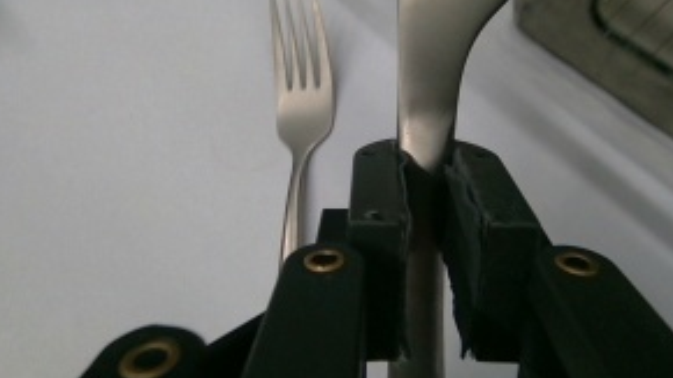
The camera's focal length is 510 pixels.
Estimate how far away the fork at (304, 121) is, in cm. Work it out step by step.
Actual size ~ 2.3 cm
Endpoints: (277, 122), (333, 120)
Apparent size = sqrt((333 - 277)**2 + (122 - 120)**2) = 56 px
Depth = focal length * actual size / apparent size = 510 * 2.3 / 56 = 20.9 cm
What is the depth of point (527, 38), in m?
0.189
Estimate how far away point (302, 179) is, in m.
0.186
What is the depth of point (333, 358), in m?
0.051
